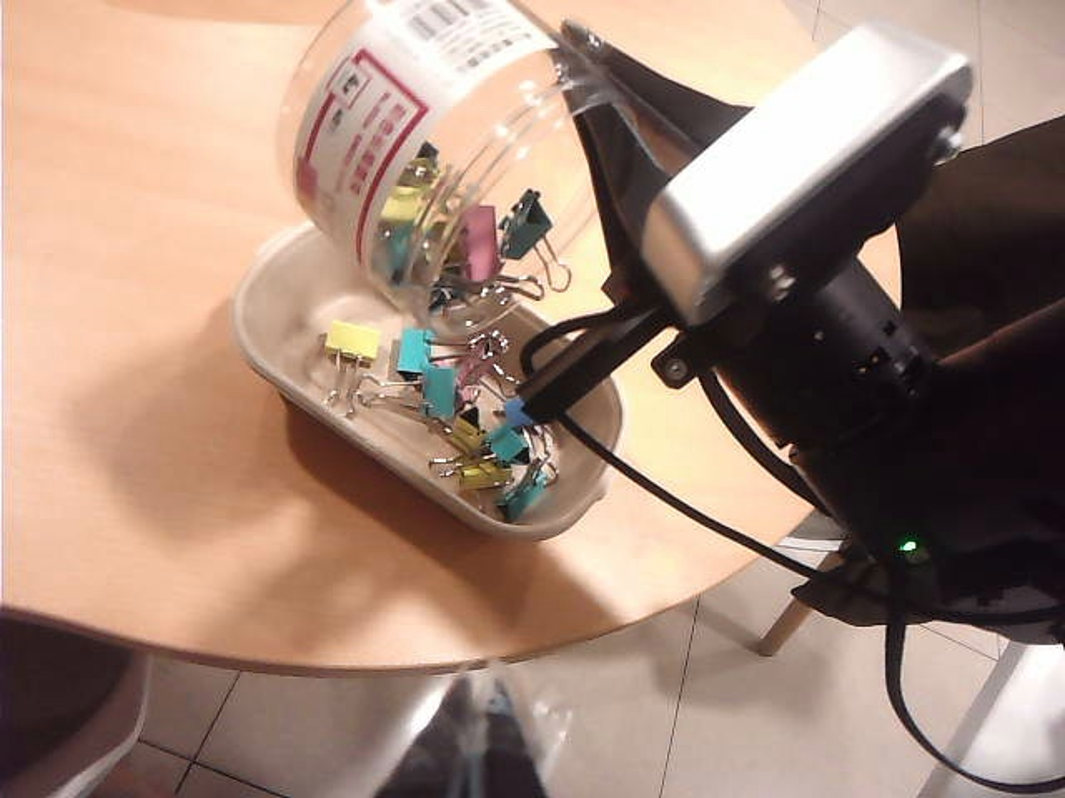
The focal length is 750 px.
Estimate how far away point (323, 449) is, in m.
0.36
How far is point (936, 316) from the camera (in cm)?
79.3
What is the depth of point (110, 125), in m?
0.41
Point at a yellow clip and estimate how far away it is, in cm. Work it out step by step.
Location: (356, 341)
Opposite edges: (328, 334), (378, 348)
Span in the image = √((378 − 328)² + (348 − 334)²) = 52 px
True span ≈ 2.5 cm
Distance from the camera = focal length × true span / span in the image = 750 × 2.5 / 52 = 36.1 cm
